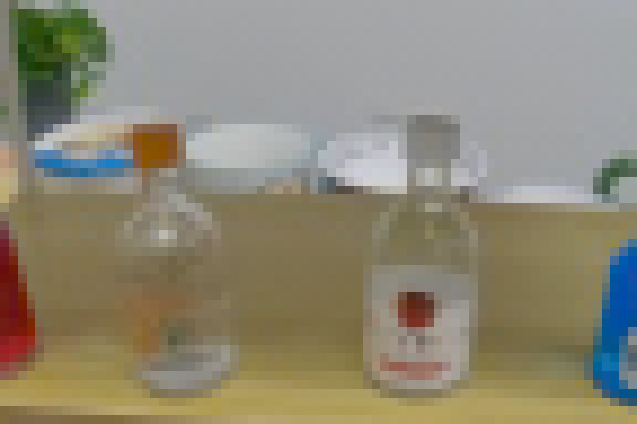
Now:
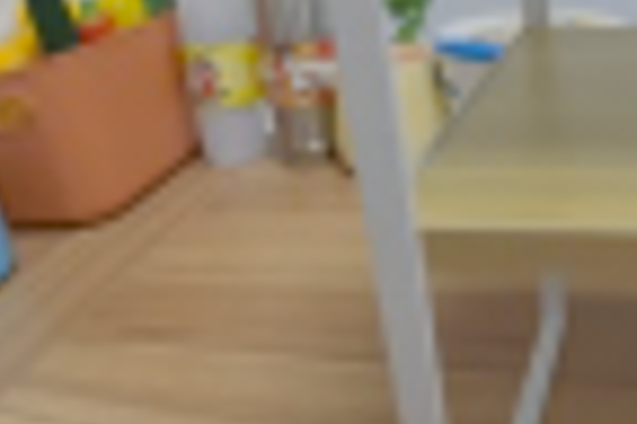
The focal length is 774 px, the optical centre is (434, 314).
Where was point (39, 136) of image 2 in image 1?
out of view
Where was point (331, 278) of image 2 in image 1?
out of view
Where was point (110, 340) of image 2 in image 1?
out of view
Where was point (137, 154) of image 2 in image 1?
out of view
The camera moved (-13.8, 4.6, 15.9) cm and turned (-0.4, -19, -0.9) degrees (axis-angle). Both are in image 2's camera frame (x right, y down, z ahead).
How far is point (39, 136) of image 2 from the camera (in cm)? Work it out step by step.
Match in image 1: out of view, so can't triangulate
Estimated depth ~ 55.6 cm
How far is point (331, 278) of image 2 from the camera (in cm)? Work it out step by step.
Match in image 1: out of view, so can't triangulate
Estimated depth ~ 48.3 cm
